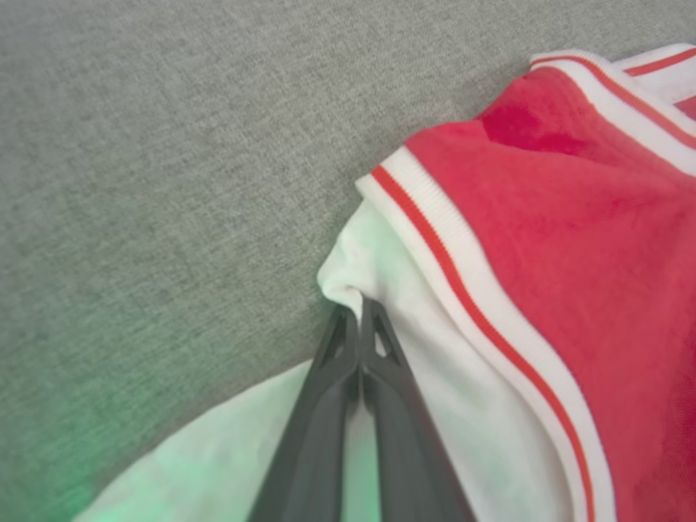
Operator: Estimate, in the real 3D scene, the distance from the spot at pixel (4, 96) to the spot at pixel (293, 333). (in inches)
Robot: about 3.5 inches
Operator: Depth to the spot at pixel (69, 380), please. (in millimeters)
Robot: about 82 millimeters
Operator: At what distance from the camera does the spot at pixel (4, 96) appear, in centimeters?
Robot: about 8.2 centimeters
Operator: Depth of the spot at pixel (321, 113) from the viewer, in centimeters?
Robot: about 10.1 centimeters
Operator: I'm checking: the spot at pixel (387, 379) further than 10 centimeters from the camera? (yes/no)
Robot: no
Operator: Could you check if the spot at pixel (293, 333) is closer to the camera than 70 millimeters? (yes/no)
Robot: no
